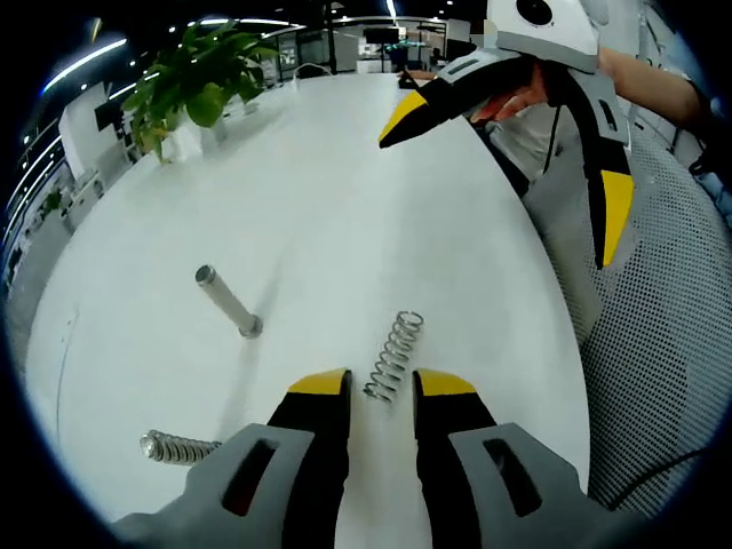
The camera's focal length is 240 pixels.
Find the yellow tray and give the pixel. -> can't see any yellow tray
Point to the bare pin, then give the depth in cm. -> <228, 299>, 11.2 cm
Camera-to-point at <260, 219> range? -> 21.5 cm
